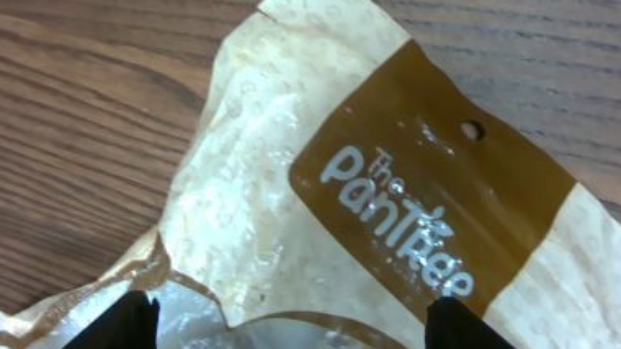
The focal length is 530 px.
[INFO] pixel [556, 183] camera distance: 162 millimetres.
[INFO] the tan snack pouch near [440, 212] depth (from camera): 150 millimetres.
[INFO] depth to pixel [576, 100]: 167 millimetres.
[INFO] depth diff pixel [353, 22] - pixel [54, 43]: -30 millimetres.
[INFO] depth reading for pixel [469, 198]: 152 millimetres.
